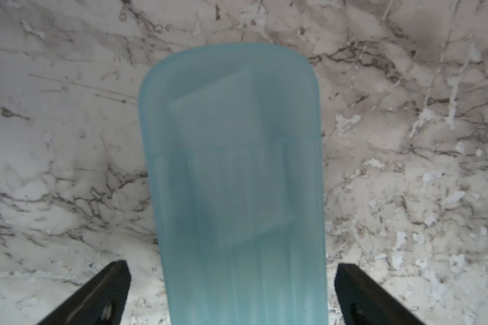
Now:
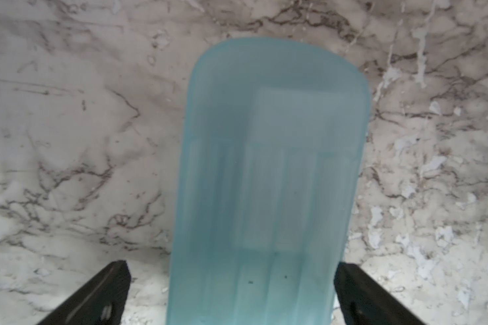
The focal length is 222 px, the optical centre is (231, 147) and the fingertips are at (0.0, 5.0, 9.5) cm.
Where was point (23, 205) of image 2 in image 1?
[88, 202]
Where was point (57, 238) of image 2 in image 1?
[115, 236]
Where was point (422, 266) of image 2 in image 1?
[436, 289]
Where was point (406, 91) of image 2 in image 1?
[437, 131]
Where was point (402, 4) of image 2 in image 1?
[441, 55]
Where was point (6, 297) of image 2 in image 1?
[59, 287]
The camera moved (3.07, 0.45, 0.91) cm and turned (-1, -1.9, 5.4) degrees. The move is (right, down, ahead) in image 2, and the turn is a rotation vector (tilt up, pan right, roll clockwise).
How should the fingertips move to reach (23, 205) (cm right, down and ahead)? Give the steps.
Same point in image 1: (88, 202)
Lens distortion: small
Corrected for the turn = (88, 202) rotated by (1, 1.9, -5.4) degrees = (104, 209)
Parallax in x = 104 - 23 = 81 px
Pixels from centre = 104 - 231 = -127 px
Depth = (focal length * move right - pixels from centre * move ahead) / parallax = (222 * 3.07 - (-127) * 0.91) / 81 = (681.54 - (-115.57)) / 81 = 797.11 / 81 = 9.8 cm
Right of the camera ≈ -9.2 cm
Down from the camera ≈ 2.4 cm
From the fingertips = (right, down, depth) - fingertips = (-9.2, 2.4, 9.8) - (0.0, 5.0, 9.5) = (-9.2, -2.6, 0.3) cm
Would the fingertips close on that exact spot? no
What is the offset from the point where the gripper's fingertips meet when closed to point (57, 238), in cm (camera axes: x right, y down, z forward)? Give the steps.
Same point in image 1: (115, 236)
Lens distortion: small
Corrected for the turn = (115, 236) rotated by (1, 1.9, -5.4) degrees = (133, 240)
Parallax in x = 133 - 57 = 76 px
Pixels from centre = 133 - 231 = -98 px
Depth = (focal length * move right - pixels from centre * move ahead) / parallax = (222 * 3.07 - (-98) * 0.91) / 76 = (681.54 - (-89.18)) / 76 = 770.72 / 76 = 10.1 cm
Right of the camera ≈ -7.9 cm
Down from the camera ≈ 3.9 cm
From the fingertips = (right, down, depth) - fingertips = (-7.9, 3.9, 10.1) - (0.0, 5.0, 9.5) = (-7.9, -1.1, 0.6) cm
Would the fingertips close on that exact spot? no
